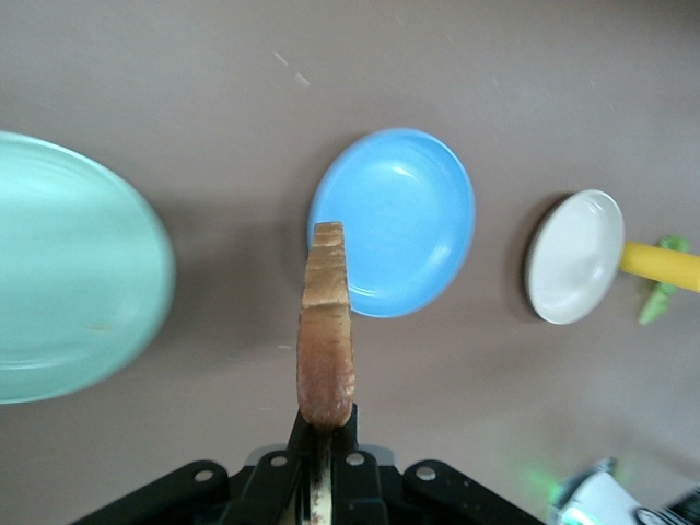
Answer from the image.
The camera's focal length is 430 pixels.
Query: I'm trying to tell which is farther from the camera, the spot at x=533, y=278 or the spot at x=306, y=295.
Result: spot at x=533, y=278
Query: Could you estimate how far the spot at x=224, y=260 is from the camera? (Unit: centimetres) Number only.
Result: 39.8
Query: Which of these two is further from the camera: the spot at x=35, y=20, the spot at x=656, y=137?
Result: spot at x=656, y=137
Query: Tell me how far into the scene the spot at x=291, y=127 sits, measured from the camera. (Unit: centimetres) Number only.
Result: 39.2
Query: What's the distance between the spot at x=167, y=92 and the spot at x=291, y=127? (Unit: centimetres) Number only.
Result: 10.7
